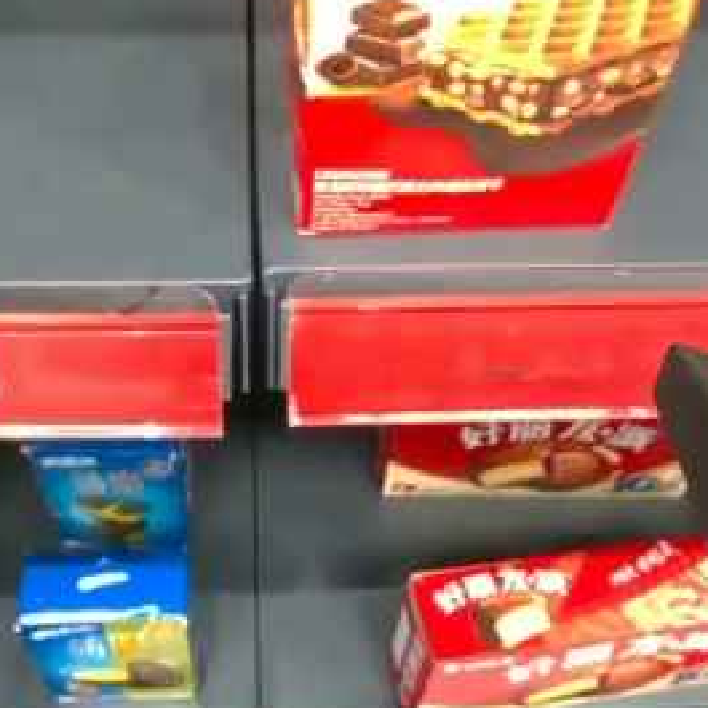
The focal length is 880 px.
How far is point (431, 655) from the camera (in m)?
0.49
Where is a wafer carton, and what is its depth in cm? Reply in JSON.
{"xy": [490, 30], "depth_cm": 21.0}
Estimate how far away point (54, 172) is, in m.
0.28
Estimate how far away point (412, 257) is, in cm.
25.2
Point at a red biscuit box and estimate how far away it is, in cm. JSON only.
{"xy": [535, 634], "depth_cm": 48.8}
